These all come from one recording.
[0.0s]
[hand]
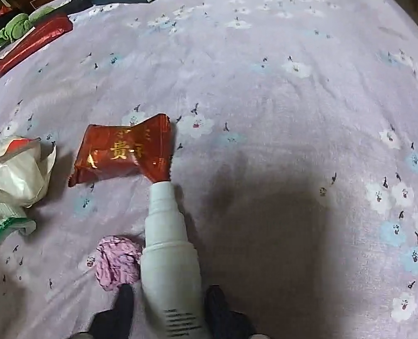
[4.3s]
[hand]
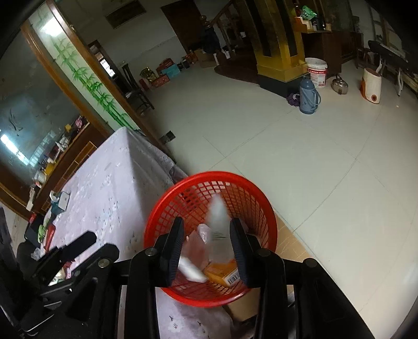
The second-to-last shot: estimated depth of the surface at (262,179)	15.3 centimetres
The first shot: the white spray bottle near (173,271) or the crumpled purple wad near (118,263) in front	the white spray bottle
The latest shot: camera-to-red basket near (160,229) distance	26.5 centimetres
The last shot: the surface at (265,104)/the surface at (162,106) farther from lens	the surface at (162,106)
